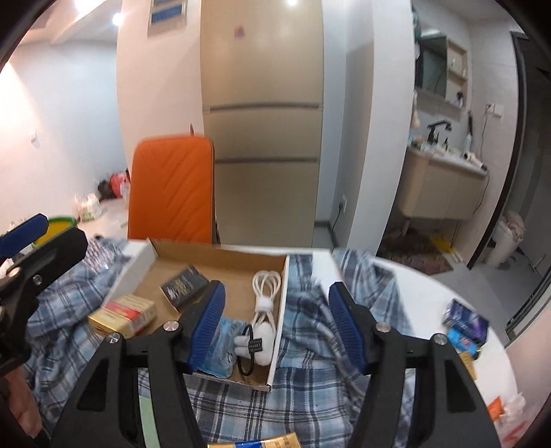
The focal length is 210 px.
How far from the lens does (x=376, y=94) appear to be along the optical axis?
772mm

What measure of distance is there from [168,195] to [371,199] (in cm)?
101.6

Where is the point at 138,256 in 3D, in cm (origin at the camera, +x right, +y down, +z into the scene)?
(-22.4, 4.3, 29.3)

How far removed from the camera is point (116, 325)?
0.174 m

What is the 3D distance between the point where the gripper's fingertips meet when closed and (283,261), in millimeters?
177

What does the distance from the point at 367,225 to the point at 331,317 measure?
3.593 ft

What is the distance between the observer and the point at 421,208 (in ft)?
3.624

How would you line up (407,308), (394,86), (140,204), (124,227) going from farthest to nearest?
(124,227)
(394,86)
(140,204)
(407,308)

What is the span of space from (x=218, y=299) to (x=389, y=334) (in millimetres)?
83

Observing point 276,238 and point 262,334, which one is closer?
point 262,334

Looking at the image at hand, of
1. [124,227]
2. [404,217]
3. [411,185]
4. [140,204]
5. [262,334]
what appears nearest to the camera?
[262,334]

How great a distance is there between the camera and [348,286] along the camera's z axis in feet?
1.010

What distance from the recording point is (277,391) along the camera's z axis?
18.2cm

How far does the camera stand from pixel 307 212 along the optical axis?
1.079 metres

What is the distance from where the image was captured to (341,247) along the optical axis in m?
1.398

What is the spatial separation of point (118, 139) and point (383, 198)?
11.406ft

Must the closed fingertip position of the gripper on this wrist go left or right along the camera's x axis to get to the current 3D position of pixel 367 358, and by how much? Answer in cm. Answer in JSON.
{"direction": "right", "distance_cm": 3.2}

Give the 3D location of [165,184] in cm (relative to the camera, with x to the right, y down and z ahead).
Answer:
(-31.1, -13.1, 53.8)

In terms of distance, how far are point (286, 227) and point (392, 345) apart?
1072 mm

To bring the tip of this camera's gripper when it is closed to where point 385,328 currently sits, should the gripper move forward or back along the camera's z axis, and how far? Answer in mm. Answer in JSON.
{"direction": "back", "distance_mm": 60}

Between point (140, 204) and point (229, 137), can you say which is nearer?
point (140, 204)

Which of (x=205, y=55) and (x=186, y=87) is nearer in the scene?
(x=205, y=55)

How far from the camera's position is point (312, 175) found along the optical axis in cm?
95.9

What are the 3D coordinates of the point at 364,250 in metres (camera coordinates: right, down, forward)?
(0.597, 0.134, 1.323)

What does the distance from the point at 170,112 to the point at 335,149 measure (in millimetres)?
1217

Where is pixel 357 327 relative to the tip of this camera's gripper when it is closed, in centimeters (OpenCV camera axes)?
(3.3, 0.3, -5.4)

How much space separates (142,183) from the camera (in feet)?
1.851
